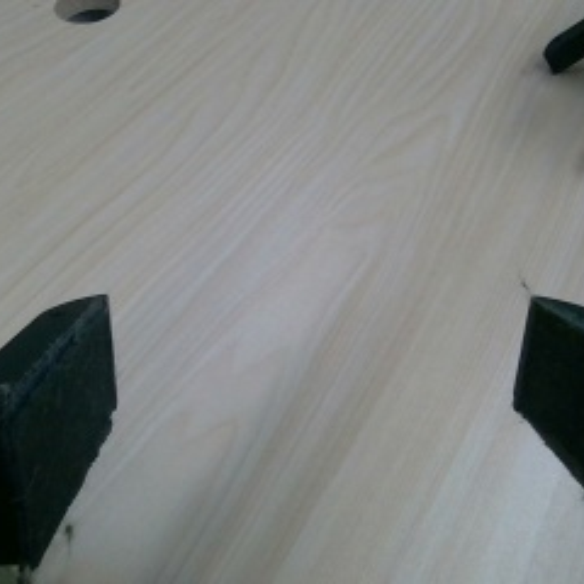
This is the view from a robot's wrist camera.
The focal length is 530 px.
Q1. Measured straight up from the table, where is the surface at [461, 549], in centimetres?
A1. Approximately 0.0 centimetres.

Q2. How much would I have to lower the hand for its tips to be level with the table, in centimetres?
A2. Approximately 13.0 centimetres.

